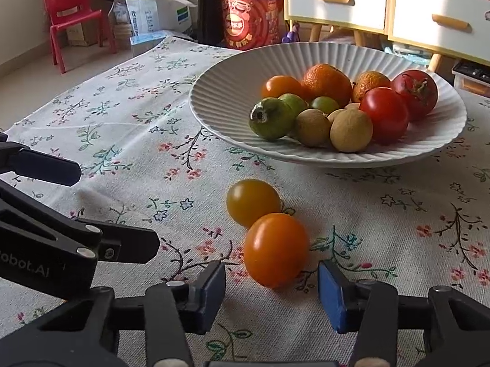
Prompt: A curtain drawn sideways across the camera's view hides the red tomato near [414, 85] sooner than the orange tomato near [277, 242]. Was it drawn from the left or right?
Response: Right.

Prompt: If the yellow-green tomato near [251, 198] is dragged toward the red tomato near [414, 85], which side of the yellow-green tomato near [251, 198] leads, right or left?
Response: Right.

